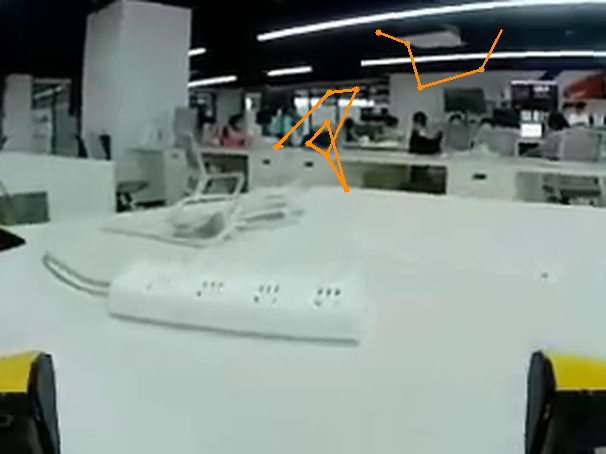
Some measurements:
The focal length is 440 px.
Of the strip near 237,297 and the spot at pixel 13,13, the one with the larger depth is the spot at pixel 13,13.
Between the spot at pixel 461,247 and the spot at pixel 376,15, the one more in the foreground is the spot at pixel 461,247.
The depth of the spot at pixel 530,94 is 4.6 meters.
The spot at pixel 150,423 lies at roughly 0.2 meters from the camera.
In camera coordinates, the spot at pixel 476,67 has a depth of 4.8 meters.
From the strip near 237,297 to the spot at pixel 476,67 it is 5.3 meters.
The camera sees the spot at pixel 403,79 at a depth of 4.9 meters.
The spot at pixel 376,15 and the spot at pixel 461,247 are 4.7 meters apart.
